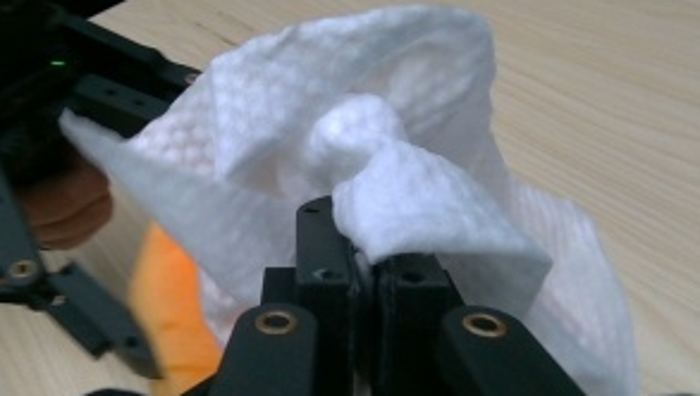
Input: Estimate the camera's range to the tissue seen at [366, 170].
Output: That's 4 in.
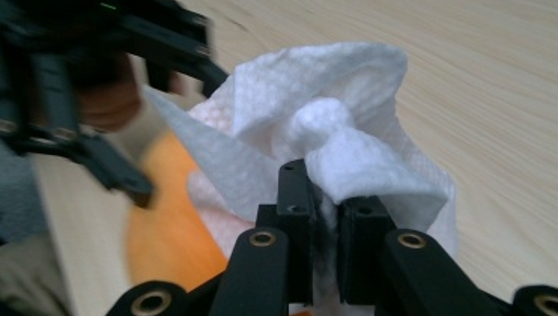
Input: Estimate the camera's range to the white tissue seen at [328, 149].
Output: That's 4 in.
